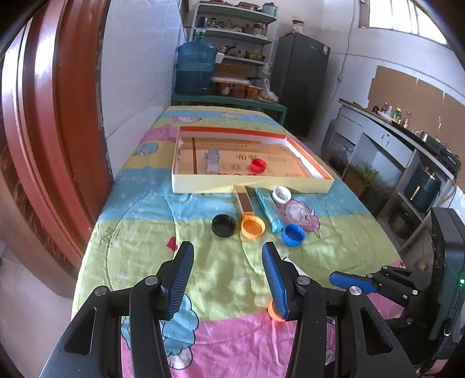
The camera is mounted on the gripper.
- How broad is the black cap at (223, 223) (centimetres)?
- 3.0 centimetres
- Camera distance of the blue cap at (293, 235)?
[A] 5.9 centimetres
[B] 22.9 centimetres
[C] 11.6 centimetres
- [B]
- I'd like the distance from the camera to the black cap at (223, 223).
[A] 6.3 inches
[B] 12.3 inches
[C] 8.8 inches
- [C]
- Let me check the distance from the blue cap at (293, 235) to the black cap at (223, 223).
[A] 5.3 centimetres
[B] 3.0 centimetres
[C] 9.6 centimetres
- [C]
